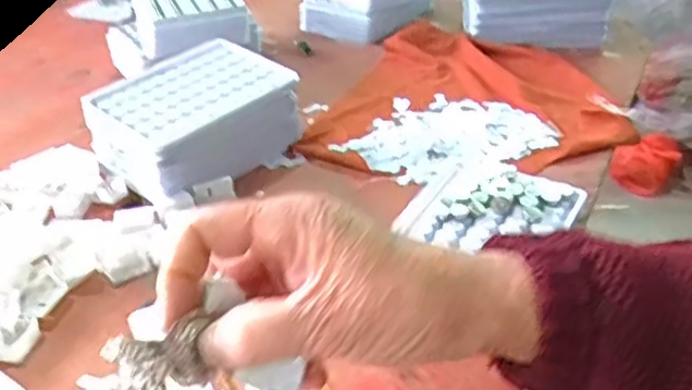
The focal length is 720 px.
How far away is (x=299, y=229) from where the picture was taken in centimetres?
27.5

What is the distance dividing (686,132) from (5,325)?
1.360m

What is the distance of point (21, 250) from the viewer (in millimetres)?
457

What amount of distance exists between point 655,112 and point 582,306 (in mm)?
1324

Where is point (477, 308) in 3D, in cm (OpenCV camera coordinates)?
(4.7, 4.1, 26.1)

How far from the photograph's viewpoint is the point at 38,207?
506 millimetres

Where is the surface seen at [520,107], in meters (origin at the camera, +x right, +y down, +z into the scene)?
(0.150, -0.075, 0.617)

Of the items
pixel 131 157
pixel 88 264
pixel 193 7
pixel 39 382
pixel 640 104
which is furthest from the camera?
pixel 640 104

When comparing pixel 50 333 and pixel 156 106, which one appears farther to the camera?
pixel 156 106

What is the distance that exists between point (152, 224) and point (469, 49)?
1.171 feet

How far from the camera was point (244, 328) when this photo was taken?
25.8 cm

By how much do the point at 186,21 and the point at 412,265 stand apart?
44.5cm

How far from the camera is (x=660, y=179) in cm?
138.6

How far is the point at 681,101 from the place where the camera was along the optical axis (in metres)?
1.411

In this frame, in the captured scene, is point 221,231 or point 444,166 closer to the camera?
point 221,231

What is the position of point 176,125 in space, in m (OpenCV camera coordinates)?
(-0.117, -0.048, 0.497)

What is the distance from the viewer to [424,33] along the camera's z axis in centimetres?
70.7

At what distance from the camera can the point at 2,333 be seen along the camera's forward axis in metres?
0.404

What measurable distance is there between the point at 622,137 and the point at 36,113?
0.504 metres

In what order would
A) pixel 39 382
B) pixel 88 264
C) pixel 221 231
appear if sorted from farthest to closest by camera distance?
pixel 88 264 > pixel 39 382 > pixel 221 231

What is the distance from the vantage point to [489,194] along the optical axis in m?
0.464

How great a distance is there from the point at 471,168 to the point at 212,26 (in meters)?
0.283

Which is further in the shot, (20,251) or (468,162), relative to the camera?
(468,162)
